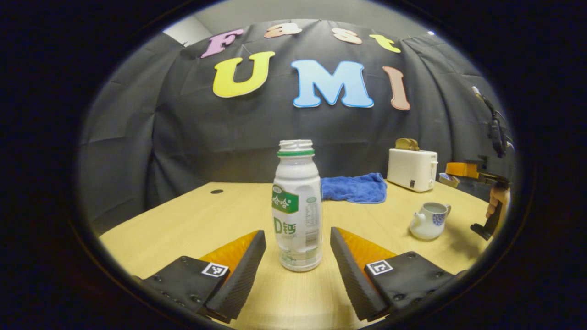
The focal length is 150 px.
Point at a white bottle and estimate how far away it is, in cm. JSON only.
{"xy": [296, 200], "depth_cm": 14.4}
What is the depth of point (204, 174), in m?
0.694
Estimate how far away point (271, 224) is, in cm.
32.3
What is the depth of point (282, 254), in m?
0.173
